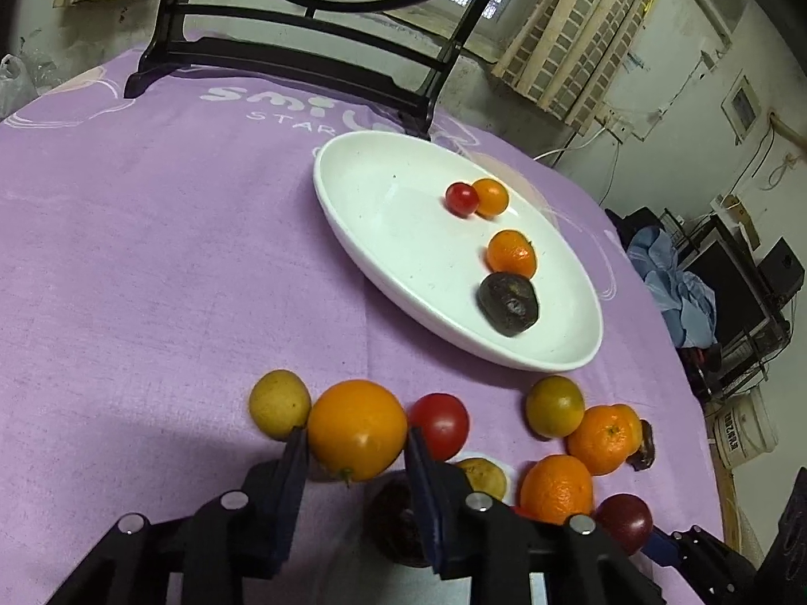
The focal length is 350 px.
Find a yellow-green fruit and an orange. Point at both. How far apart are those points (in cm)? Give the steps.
Yellow-green fruit: at (280, 399), depth ≈ 12.9 cm
Orange: at (356, 425), depth ≈ 10.9 cm
Offset across the image ≈ 2.9 cm
Depth offset = 12.9 - 10.9 = 2.0 cm
Straight-line distance = √(offset across the image² + depth offset²) = √(2.9² + 2.0²) = 3.5 cm
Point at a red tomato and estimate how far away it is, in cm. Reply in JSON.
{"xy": [442, 420], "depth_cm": 14.5}
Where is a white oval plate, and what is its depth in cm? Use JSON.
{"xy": [382, 185], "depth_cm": 27.0}
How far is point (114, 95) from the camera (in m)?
0.239
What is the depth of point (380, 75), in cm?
32.9
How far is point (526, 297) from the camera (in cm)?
20.9
